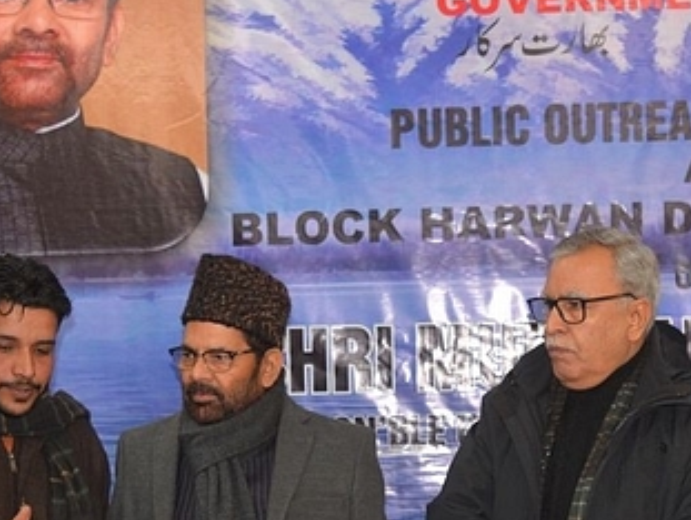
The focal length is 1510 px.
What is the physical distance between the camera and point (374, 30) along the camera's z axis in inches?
163

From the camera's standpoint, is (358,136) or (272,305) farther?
(358,136)

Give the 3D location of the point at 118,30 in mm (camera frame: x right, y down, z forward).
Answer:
(-620, -628, 4170)

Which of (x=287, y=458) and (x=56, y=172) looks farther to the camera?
(x=56, y=172)

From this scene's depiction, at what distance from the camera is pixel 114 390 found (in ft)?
13.6

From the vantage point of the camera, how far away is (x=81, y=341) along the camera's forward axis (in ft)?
13.6

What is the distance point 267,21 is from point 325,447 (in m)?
1.48

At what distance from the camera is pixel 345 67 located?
163 inches

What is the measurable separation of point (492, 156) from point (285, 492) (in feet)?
4.69

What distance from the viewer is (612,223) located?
13.4 ft

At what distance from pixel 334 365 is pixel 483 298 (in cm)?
44

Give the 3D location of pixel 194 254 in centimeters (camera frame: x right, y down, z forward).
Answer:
(-41, -1, 413)

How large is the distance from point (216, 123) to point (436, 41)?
0.64 m

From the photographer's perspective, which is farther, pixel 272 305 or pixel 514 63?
pixel 514 63

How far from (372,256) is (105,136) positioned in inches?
31.5

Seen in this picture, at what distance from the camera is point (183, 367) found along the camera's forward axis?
3.10 metres

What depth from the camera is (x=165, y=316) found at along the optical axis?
414cm

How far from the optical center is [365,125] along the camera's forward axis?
4.13 metres

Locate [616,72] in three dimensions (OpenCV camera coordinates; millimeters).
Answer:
(733, -507, 4105)

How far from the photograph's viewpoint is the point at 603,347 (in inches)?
118

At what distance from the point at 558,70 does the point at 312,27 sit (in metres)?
0.68
